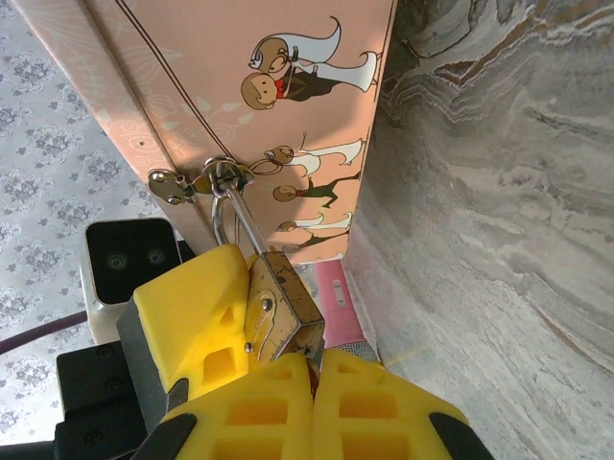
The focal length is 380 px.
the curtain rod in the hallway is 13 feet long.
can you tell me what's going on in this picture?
a yellow gripper is reaching toward a small padlock hanging from the clasp of a pink box decorated with cartoon couples, next to a marbled grey surface.
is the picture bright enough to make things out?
yes, it's well lit
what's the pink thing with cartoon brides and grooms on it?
it looks like a decorated box with a metal clasp.
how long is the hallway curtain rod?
13 feet
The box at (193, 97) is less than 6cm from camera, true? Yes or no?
no
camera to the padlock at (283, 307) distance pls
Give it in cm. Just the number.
9.3
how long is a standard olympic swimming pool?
50 meters
